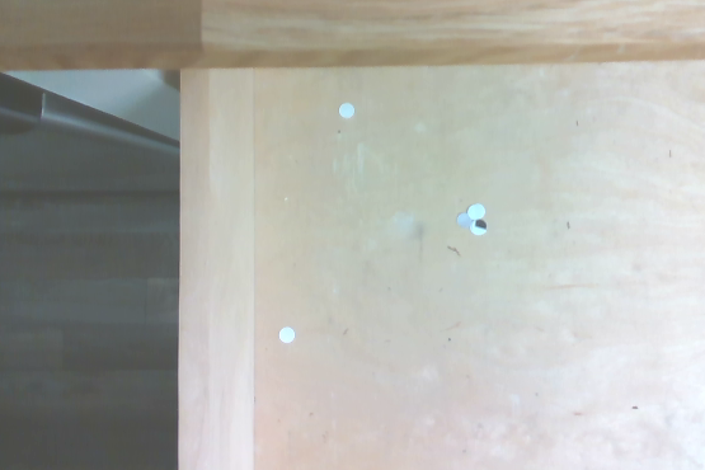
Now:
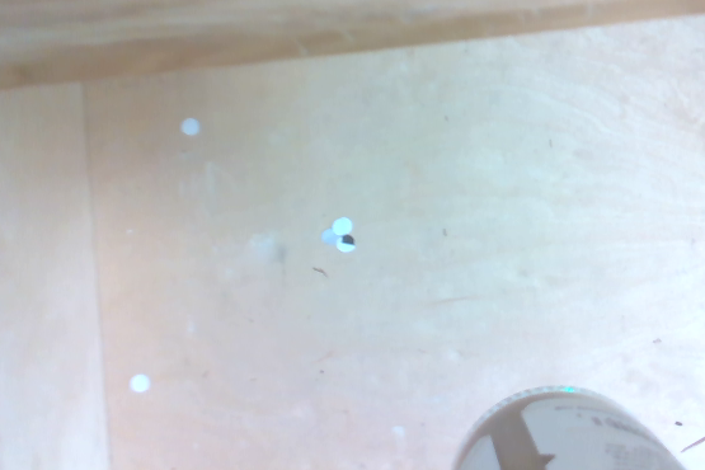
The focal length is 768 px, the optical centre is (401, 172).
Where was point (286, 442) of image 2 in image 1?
[411, 401]
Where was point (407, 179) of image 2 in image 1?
[538, 175]
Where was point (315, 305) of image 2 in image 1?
[447, 280]
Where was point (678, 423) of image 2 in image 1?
out of view
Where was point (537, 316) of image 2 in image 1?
[646, 307]
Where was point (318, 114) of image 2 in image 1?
[463, 110]
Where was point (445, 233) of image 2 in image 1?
[568, 225]
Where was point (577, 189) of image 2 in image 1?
[690, 197]
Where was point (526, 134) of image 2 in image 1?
[649, 143]
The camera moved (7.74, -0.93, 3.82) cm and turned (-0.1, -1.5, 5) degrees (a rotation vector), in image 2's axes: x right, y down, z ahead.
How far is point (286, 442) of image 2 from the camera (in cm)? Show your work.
Match in image 1: (411, 401)
Lens distortion: small
With the camera's turn undone = (411, 401) rotated by (0.1, 1.5, -5) degrees = (451, 397)
Disparity in x = 451 − 286 = 165 px
Pixels from centre = 451 − 401 = 50 px
Depth = (focal length × move right − pixels from centre × move ahead) ÷ disparity = (768 × 7.74 − 50 × 3.82) ÷ 165 = (5944.32 − 191) ÷ 165 = 5753.32 ÷ 165 = 34.9 cm
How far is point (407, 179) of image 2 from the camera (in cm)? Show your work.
Match in image 1: (538, 175)
Lens distortion: small
With the camera's turn undone = (538, 175) rotated by (0.1, 1.5, -5) degrees = (559, 161)
Disparity in x = 559 − 407 = 152 px
Pixels from centre = 559 − 401 = 158 px
Depth = (focal length × move right − pixels from centre × move ahead) ÷ disparity = (768 × 7.74 − 158 × 3.82) ÷ 152 = (5944.32 − 603.56) ÷ 152 = 5340.76 ÷ 152 = 35.1 cm
